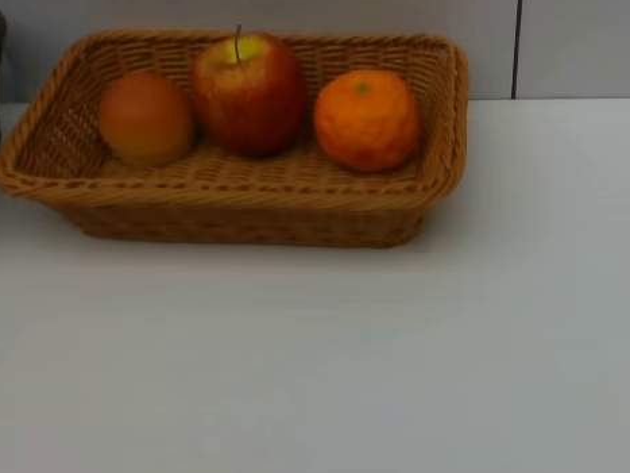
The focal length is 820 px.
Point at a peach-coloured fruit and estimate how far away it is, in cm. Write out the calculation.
Pixel: (146, 115)
Opposite edges: (146, 72), (146, 165)
Size in the image = 165 - 72 = 93 px
True size ~ 6.6 cm
Distance = focal length * true size / size in the image = 820 * 6.6 / 93 = 58.2 cm
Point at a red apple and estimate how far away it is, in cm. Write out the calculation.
Pixel: (247, 95)
Opposite edges: (234, 36), (265, 156)
Size in the image = sqrt((265 - 234)**2 + (156 - 36)**2) = 124 px
True size ~ 8.5 cm
Distance = focal length * true size / size in the image = 820 * 8.5 / 124 = 56.2 cm
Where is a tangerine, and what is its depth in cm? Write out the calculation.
Pixel: (367, 119)
Opposite edges: (313, 121), (420, 121)
Size in the image = 420 - 313 = 107 px
True size ~ 7.5 cm
Distance = focal length * true size / size in the image = 820 * 7.5 / 107 = 57.5 cm
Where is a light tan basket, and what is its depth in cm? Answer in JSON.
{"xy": [236, 211], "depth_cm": 52.4}
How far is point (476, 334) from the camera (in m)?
0.513
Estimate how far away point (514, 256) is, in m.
0.561
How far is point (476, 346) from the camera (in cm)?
50.6
